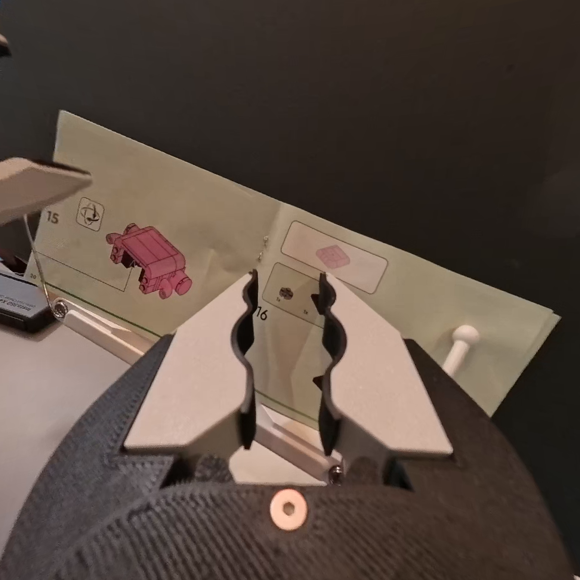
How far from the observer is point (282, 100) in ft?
0.499

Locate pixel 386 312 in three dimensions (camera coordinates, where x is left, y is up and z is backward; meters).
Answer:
(-0.047, -0.012, -0.146)

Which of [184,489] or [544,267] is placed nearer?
[184,489]

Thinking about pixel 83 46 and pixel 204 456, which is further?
pixel 83 46

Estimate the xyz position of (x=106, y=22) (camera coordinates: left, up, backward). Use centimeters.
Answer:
(9.9, 14.4, -17.0)

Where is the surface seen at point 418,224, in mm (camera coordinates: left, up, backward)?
(-61, 30, -143)

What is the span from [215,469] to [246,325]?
5.0 centimetres

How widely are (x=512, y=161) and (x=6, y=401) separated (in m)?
0.406

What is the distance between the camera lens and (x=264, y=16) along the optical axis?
15.0 centimetres

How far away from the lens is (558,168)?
0.421 feet

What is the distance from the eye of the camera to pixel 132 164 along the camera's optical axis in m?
0.173

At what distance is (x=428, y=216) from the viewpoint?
5.57 inches

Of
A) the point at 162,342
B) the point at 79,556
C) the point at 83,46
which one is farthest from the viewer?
the point at 83,46

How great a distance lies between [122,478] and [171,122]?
0.562 ft

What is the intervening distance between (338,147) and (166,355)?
0.401ft

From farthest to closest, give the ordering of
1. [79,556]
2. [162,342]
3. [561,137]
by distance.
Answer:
[561,137] → [162,342] → [79,556]

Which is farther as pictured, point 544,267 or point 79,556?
point 544,267

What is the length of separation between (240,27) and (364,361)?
17.0cm

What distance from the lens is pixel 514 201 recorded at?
0.437 ft

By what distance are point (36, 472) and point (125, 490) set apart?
265 millimetres

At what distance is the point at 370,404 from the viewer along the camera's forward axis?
7.1 centimetres

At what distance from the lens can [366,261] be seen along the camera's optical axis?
0.147 meters

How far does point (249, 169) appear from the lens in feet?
0.523
